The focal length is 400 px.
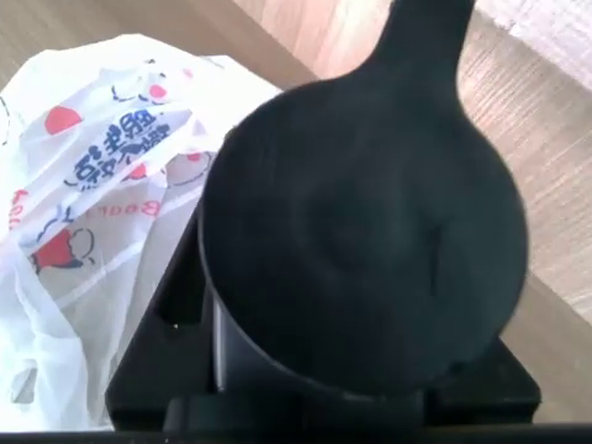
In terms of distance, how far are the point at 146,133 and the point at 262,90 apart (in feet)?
0.393

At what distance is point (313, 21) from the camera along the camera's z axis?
0.415 metres

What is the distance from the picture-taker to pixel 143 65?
0.949 feet

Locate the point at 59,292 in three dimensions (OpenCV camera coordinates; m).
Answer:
(-0.190, 0.057, 0.304)

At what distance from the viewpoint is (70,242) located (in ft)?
1.071

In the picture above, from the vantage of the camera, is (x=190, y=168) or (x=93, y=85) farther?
(x=190, y=168)

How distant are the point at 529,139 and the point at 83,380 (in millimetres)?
392

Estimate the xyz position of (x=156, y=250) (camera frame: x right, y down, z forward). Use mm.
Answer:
(-124, 26, 344)

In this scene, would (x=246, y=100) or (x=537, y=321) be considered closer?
(x=246, y=100)

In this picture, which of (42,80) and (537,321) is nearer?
(42,80)

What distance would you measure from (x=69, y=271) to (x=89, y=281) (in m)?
0.020

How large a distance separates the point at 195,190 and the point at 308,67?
0.195 m

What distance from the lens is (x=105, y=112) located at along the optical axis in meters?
0.324

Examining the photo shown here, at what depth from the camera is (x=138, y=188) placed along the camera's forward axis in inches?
14.09

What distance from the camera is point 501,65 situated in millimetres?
327

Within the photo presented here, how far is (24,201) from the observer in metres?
0.286

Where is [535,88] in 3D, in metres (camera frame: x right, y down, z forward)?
(0.181, -0.102, 0.322)

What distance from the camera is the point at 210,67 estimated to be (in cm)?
29.2

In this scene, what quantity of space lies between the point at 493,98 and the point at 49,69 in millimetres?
347

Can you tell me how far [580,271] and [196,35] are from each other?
0.461m

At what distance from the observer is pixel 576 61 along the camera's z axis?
17.1 centimetres
